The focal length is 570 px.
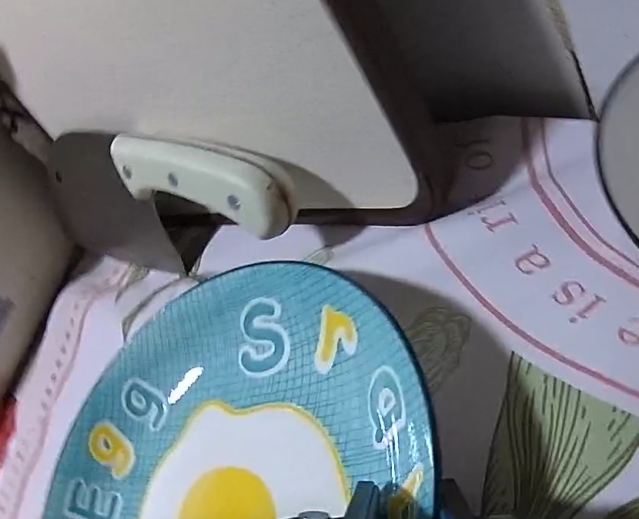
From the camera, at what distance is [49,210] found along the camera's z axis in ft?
1.334

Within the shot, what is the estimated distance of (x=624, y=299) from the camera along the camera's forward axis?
15.8 cm

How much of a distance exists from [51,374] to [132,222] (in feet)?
0.391

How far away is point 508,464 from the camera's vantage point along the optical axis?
151mm

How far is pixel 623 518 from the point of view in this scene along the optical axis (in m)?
0.121

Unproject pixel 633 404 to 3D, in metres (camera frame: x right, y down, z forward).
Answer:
(0.087, 0.038, 0.138)

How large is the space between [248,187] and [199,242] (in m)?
0.100

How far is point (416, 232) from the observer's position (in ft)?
0.734

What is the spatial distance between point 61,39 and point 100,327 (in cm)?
16.8

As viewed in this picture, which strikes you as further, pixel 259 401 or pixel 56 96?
pixel 56 96

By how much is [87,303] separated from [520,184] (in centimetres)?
27.6

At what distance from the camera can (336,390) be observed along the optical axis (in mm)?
192

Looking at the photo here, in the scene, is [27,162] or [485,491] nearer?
[485,491]

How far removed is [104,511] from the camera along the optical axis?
0.751ft

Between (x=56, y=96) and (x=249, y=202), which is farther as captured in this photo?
(x=56, y=96)

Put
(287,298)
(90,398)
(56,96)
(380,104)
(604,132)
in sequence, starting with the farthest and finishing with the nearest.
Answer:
(56,96) > (90,398) > (287,298) > (380,104) > (604,132)

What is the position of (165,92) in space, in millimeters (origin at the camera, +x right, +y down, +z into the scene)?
(-71, -77, 247)

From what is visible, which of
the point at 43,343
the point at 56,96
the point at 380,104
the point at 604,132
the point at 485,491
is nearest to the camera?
the point at 604,132

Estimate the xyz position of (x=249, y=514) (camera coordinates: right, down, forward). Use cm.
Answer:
(-2.7, 8.8, 18.7)

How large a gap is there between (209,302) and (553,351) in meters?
0.140

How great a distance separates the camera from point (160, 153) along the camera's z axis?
0.854ft

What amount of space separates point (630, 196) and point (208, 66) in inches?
6.51

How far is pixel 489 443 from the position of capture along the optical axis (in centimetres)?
15.8
